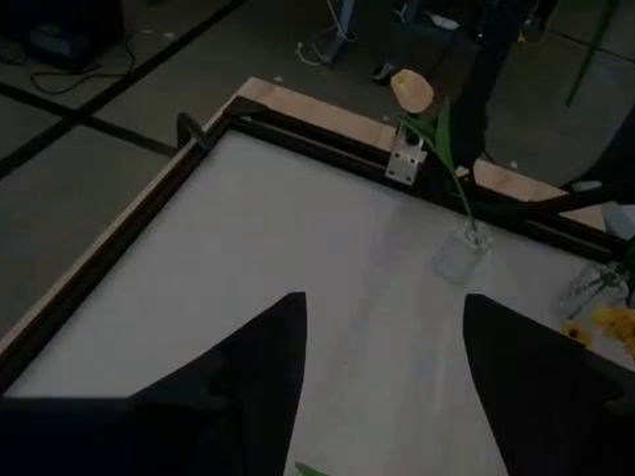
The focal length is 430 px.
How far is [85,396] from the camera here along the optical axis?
438 mm

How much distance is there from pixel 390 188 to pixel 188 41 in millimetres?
2313

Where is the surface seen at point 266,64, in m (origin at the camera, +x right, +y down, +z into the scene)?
(-0.296, -1.033, 2.574)

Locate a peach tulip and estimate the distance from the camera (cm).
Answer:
(412, 90), 39.6 cm

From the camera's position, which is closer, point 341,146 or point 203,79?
point 341,146

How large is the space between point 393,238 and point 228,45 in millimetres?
2381

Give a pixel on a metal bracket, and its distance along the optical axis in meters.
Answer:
[405,158], 0.742 meters

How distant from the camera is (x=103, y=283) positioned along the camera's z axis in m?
0.522

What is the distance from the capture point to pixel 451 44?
8.609ft

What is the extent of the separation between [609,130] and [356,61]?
1834 millimetres

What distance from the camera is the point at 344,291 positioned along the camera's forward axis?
576mm

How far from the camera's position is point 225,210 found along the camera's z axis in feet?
2.075

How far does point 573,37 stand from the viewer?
3.777m

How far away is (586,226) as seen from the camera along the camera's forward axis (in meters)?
0.734

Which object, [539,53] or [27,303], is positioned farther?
[539,53]

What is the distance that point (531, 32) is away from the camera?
3589 millimetres

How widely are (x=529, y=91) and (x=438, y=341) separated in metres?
3.066

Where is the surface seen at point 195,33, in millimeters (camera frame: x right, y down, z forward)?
(-736, -1241, 2659)

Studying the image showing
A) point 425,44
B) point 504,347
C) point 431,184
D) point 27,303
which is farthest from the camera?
point 425,44
